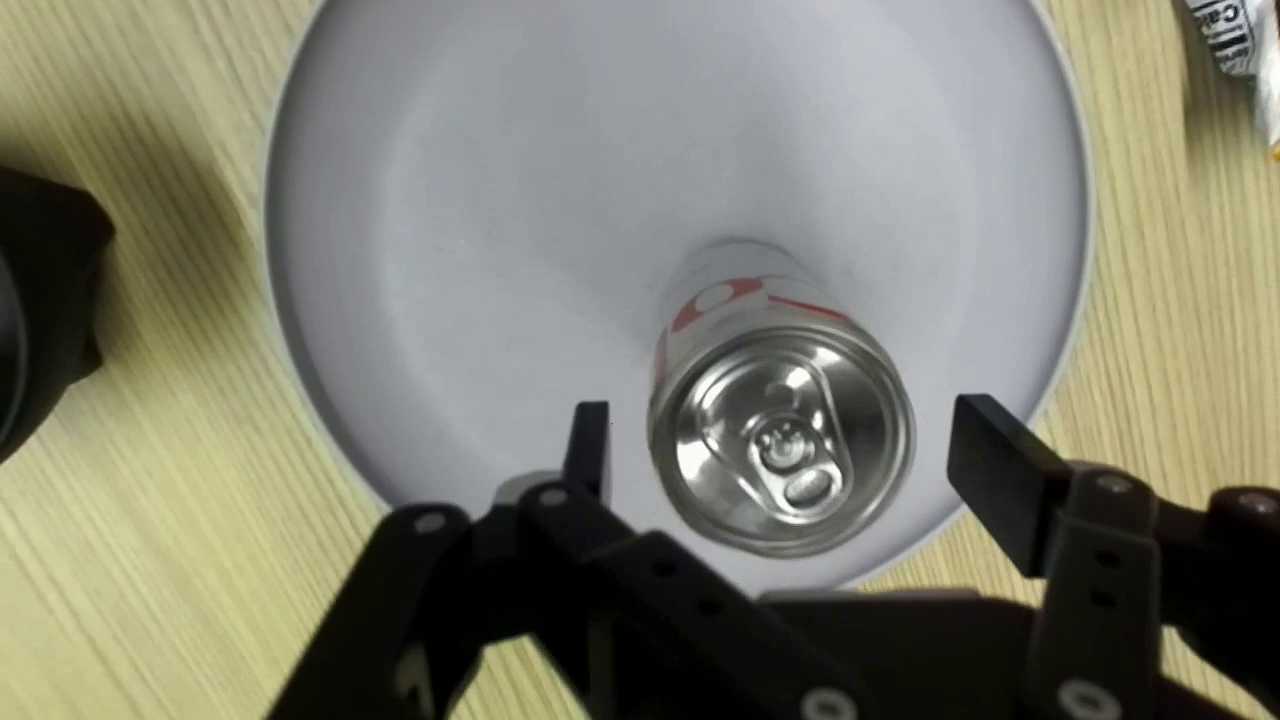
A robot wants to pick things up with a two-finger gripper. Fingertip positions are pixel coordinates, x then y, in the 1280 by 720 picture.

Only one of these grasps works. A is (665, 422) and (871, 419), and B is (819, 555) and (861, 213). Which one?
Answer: B

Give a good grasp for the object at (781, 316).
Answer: [[615, 434], [924, 343]]

